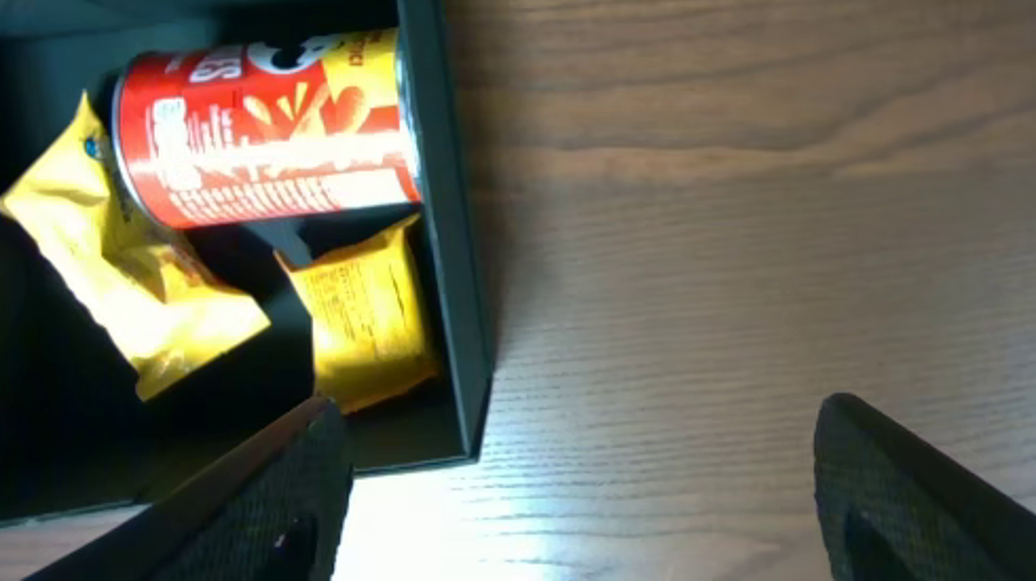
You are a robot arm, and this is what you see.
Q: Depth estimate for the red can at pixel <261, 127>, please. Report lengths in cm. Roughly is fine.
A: 23 centimetres.
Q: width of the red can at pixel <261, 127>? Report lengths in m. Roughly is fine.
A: 0.06 metres.
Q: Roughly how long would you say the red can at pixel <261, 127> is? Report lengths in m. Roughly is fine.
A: 0.10 metres.
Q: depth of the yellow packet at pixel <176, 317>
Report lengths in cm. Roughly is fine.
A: 27 centimetres.
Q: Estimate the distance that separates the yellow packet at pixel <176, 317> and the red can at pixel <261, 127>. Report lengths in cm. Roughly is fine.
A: 9 centimetres.
